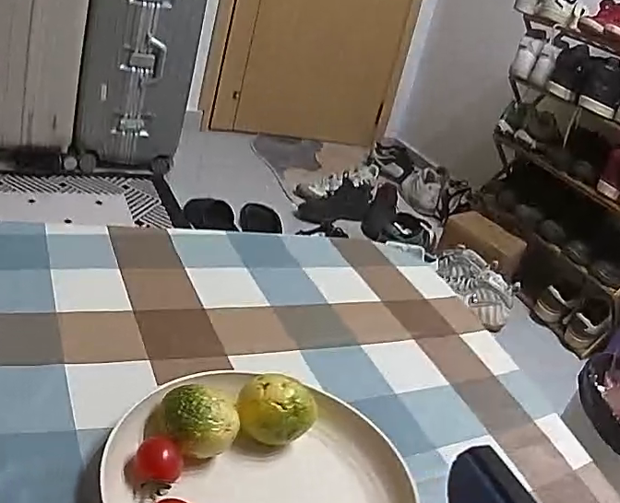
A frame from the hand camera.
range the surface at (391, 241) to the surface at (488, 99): 1.08 meters
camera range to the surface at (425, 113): 2.63 meters
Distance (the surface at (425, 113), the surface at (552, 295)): 1.26 meters
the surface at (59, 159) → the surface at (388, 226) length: 1.06 meters
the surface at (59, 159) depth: 1.67 meters
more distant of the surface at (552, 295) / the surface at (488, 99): the surface at (488, 99)
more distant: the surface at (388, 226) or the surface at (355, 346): the surface at (388, 226)
